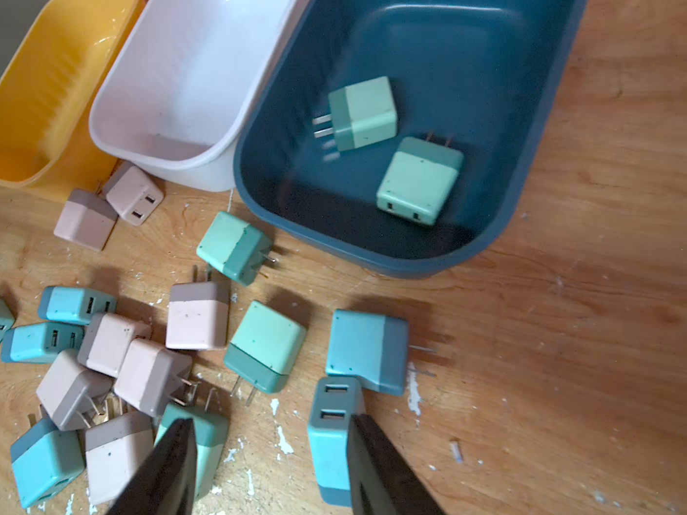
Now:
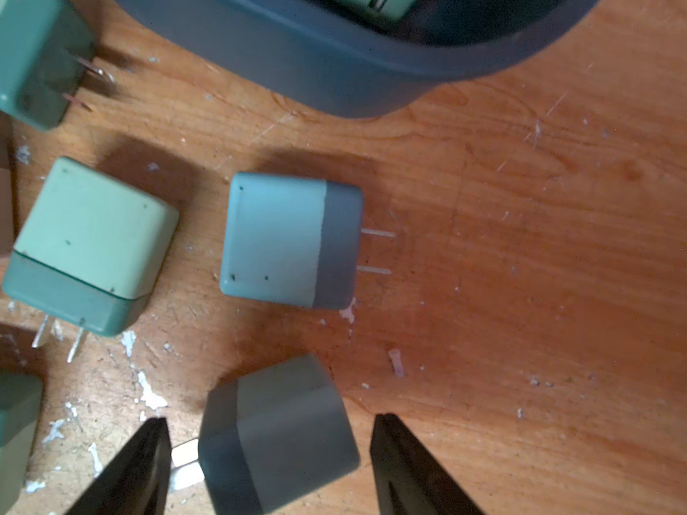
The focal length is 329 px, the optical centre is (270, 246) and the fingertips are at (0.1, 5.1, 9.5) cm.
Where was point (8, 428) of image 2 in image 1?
[215, 437]
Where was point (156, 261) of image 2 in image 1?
[293, 356]
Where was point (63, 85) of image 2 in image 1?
[256, 266]
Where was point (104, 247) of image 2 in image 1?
[270, 344]
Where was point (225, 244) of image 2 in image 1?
[329, 349]
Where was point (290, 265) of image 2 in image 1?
[364, 363]
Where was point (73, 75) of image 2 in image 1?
[260, 261]
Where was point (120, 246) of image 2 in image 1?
[277, 344]
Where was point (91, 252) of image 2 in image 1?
[264, 346]
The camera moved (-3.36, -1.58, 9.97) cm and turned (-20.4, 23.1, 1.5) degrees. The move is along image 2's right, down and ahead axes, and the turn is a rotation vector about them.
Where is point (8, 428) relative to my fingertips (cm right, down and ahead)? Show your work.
Same point in image 1: (215, 437)
Lens distortion: small, but non-square pixels can throw off triangulation
Estimated depth: about 11.0 cm
Right of the camera: about -8.8 cm
Down from the camera: about 5.7 cm
From the fingertips = (right, down, depth) - fingertips = (-8.8, 5.7, 11.0) - (0.1, 5.1, 9.5) = (-8.9, 0.6, 1.5) cm
If I closed now, would that point be between the fingertips? no
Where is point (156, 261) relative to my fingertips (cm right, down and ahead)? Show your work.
Same point in image 1: (293, 356)
Lens distortion: small, but non-square pixels can throw off triangulation
Estimated depth: about 11.8 cm
Right of the camera = (x - centre x) * depth / focal length = (156 - 270) * 11.8 / 329 = -4.1 cm
Down from the camera = (y - centre y) * depth / focal length = (261 - 246) * 11.8 / 329 = 0.5 cm
From the fingertips = (right, down, depth) - fingertips = (-4.1, 0.5, 11.8) - (0.1, 5.1, 9.5) = (-4.2, -4.6, 2.3) cm
If I closed now, would that point be between the fingertips? no
